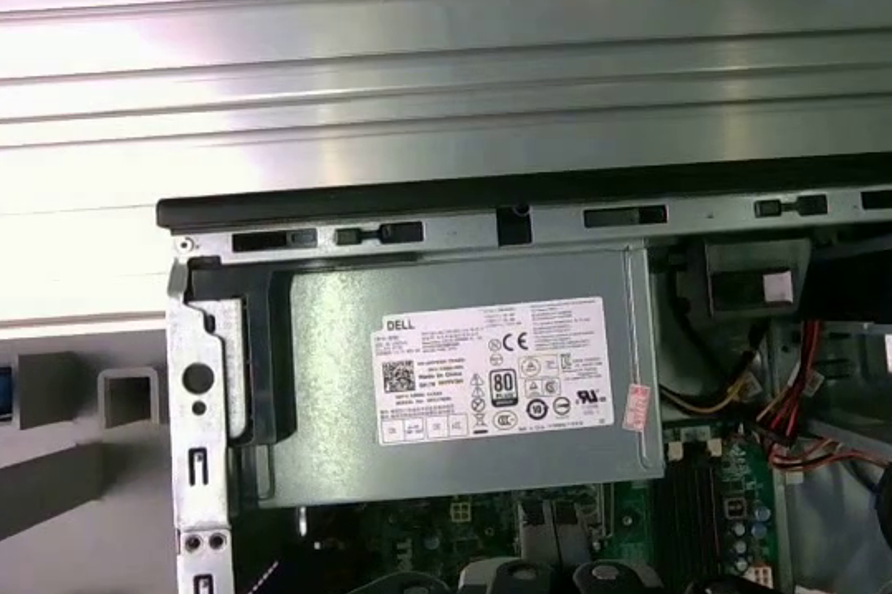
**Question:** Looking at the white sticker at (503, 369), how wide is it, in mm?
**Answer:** I'd put it at 42 mm.

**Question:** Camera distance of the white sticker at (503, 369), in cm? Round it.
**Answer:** It's about 22 cm away.

